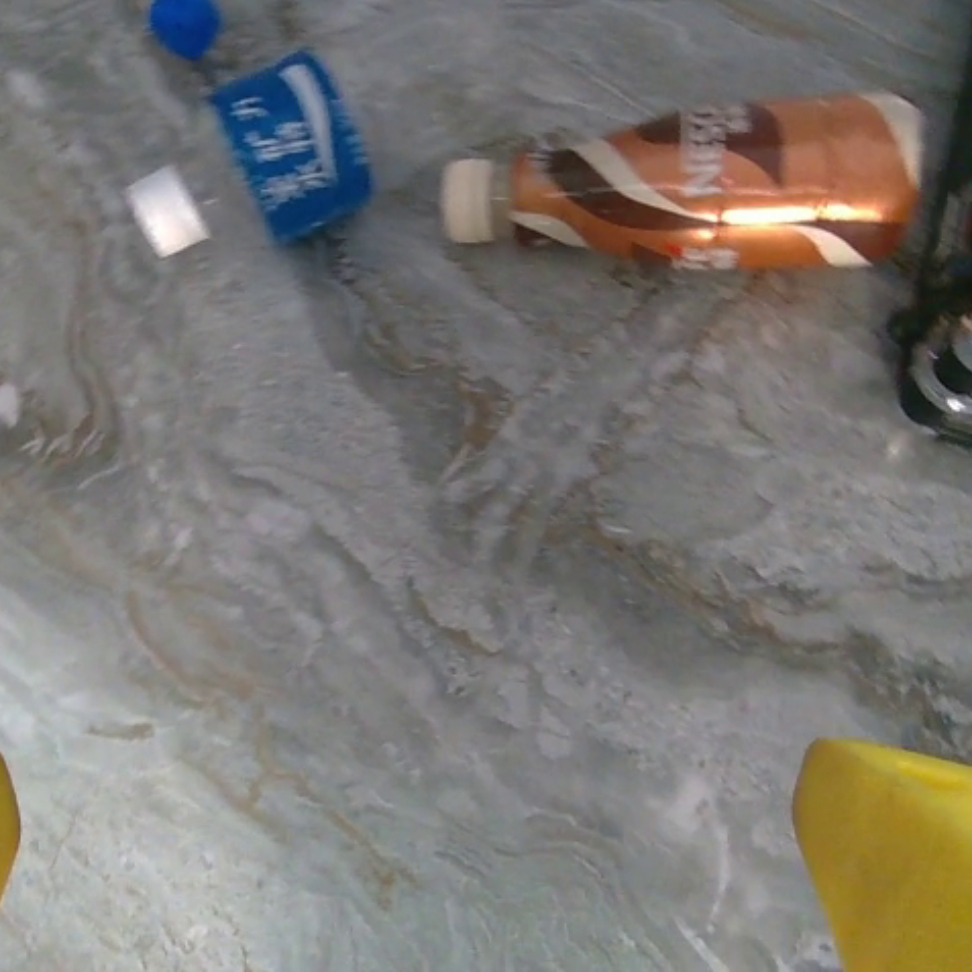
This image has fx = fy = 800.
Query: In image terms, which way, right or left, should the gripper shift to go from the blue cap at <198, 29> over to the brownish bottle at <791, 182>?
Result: right
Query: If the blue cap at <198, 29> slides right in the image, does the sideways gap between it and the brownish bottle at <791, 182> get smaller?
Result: yes
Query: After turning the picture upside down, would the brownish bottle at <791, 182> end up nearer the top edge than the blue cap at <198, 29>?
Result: yes
